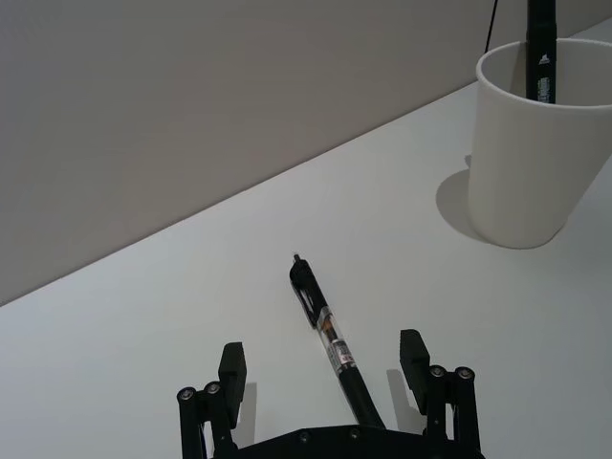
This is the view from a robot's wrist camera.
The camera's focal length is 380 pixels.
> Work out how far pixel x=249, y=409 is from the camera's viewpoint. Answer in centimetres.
Estimated at 19.6 centimetres.
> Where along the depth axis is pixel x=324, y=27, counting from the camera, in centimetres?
About 29.7 centimetres from the camera.
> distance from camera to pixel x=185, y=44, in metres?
Roughly 0.247 metres.
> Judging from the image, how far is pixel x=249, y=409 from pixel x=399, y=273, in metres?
That's roughly 0.127 metres.
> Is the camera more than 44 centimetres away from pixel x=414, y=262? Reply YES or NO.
NO
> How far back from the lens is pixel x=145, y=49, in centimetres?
Around 23.5 centimetres.
